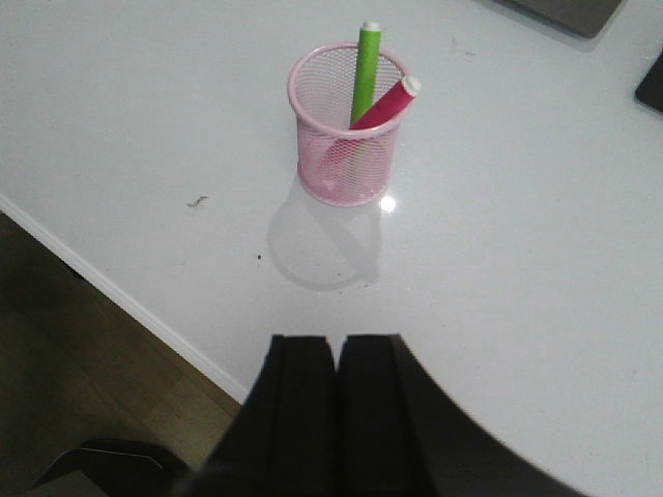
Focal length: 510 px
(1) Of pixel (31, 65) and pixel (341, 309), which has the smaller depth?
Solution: pixel (341, 309)
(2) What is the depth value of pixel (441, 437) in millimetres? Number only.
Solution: 80
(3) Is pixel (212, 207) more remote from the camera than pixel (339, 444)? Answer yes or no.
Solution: Yes.
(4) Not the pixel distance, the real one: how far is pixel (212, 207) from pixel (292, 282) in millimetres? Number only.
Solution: 96
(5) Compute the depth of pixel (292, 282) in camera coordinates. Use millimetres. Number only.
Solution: 396
